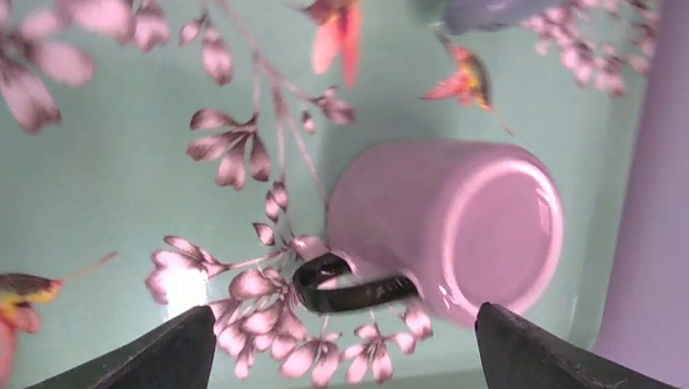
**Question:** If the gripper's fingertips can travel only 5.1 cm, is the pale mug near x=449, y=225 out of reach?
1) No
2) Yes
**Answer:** 2

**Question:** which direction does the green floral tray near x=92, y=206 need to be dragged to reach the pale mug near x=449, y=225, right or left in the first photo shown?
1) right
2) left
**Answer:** 1

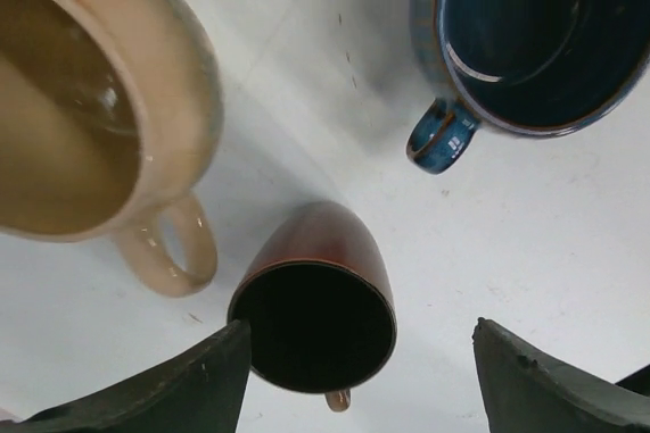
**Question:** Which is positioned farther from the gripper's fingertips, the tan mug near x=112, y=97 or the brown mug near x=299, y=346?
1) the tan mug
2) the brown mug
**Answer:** 1

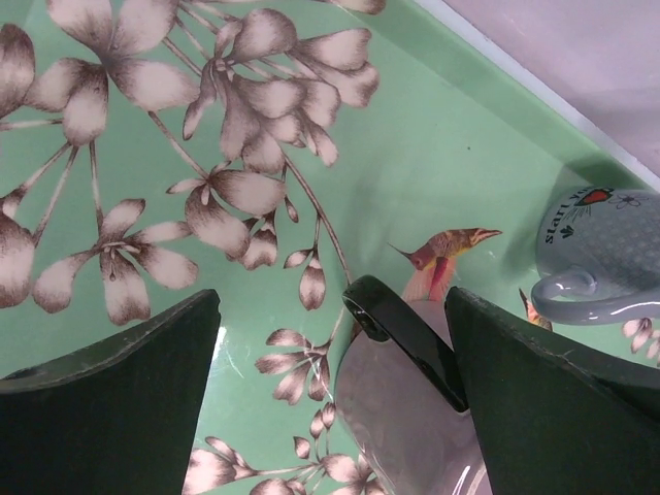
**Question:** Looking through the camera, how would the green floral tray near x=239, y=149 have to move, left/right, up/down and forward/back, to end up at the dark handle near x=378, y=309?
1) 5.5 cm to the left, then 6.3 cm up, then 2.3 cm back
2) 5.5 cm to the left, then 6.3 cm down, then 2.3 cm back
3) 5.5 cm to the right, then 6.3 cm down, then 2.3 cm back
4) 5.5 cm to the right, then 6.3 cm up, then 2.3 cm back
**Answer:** 3

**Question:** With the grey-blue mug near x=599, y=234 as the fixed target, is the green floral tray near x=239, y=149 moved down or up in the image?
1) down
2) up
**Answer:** 1

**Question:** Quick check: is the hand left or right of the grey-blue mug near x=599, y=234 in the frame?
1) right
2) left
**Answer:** 2

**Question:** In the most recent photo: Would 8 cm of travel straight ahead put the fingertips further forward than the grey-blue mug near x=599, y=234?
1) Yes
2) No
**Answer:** 1

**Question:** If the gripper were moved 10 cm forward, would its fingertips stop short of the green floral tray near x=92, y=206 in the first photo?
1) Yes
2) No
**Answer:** 2

